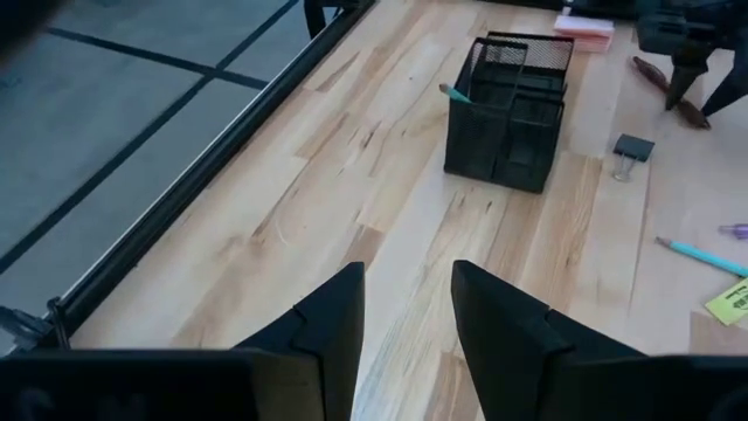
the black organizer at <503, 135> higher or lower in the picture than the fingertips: higher
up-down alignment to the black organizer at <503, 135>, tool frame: up 0.4 cm
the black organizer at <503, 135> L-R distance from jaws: right 10.8 cm
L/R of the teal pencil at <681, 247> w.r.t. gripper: right
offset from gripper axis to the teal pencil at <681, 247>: right 26.5 cm, then down 8.8 cm
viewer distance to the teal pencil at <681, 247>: 33.8 cm
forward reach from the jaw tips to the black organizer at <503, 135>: 26.3 cm
